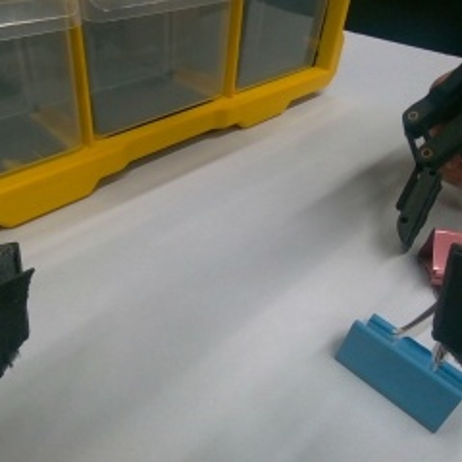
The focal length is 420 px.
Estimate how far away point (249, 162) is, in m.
0.289
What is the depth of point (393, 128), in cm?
34.2
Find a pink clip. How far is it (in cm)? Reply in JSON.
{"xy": [434, 262], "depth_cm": 20.2}
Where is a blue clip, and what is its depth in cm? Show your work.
Location: (385, 359)
Endpoints: (384, 393), (419, 345)
Size in the image = sqrt((419 - 384)^2 + (393 - 345)^2) = 59 px
Physical size ≈ 2.3 cm
Distance from the camera = focal length * physical size / size in the image = 420 * 2.3 / 59 = 16.4 cm
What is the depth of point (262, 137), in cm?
32.0
